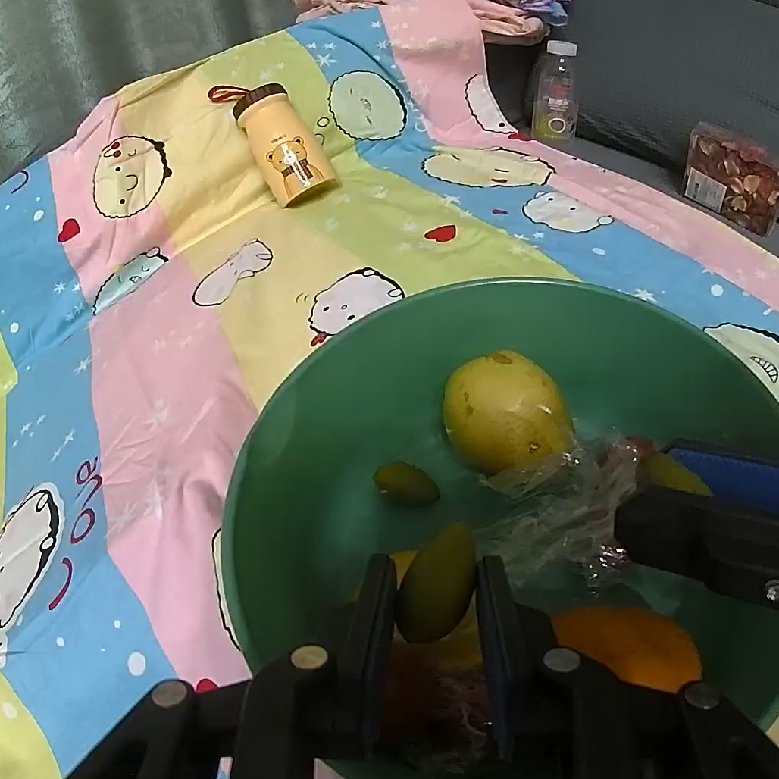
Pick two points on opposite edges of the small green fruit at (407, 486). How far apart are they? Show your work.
True size ≈ 3.0 cm
Edge pixels: (377, 469), (435, 502)
Size in the image = √((435 − 377)² + (502 − 469)²) = 67 px
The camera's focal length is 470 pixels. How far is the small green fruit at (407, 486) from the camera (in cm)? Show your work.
Depth = focal length × true size / size in the image = 470 × 3.0 / 67 = 21.0 cm
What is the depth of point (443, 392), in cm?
20.7
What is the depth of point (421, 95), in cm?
47.6
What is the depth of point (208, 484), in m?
0.206
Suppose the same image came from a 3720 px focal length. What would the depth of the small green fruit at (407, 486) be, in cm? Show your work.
Depth = focal length × true size / size in the image = 3720 × 3.0 / 67 = 166.6 cm
